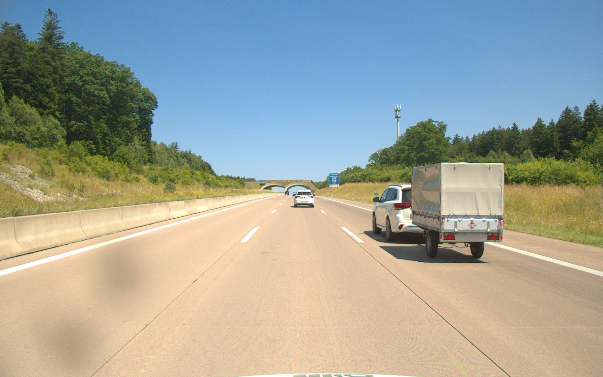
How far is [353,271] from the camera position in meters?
9.44

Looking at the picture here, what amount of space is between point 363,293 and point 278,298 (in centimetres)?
129

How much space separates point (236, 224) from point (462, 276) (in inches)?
532

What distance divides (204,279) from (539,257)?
7.73 meters

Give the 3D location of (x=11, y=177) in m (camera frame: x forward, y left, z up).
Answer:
(63.51, 36.95, 1.01)

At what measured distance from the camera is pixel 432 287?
25.7 feet

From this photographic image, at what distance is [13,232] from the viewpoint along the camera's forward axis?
11.3 m

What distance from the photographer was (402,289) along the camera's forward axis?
7819mm

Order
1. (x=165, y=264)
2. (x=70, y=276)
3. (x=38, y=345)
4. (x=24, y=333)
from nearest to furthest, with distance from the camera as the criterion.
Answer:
(x=38, y=345), (x=24, y=333), (x=70, y=276), (x=165, y=264)

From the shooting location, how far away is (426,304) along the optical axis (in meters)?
6.72

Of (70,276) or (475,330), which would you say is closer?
(475,330)

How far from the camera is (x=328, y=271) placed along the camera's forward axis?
9414 mm

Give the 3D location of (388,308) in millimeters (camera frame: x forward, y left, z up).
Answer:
(6502, -1047, -1496)

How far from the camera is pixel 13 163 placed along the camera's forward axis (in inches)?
2785

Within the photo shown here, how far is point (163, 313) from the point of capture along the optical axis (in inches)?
244

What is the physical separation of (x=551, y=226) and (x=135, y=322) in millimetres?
19865

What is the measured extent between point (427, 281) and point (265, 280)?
2715 mm

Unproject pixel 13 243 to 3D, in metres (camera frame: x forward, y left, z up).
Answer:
(11.13, 6.44, -1.22)

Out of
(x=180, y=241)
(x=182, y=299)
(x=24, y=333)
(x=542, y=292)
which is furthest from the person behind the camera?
(x=180, y=241)

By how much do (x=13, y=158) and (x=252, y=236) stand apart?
226 feet

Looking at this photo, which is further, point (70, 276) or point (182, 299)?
point (70, 276)

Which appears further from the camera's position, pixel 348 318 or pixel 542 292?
pixel 542 292

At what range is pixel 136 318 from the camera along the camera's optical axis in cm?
598
